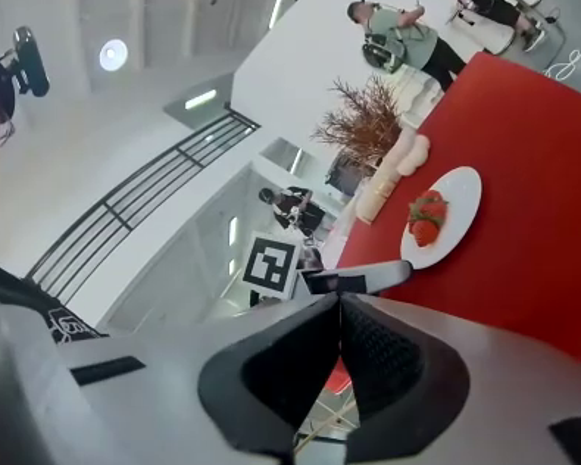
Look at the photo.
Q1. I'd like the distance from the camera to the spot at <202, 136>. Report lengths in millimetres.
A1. 3967 mm

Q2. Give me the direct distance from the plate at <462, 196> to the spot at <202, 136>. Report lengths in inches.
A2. 179.6 in

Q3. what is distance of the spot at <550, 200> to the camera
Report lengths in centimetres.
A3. 9.3 cm

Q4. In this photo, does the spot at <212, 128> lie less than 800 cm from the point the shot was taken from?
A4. yes

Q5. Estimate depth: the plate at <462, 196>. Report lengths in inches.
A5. 8.2 in

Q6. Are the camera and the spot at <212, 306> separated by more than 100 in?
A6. yes

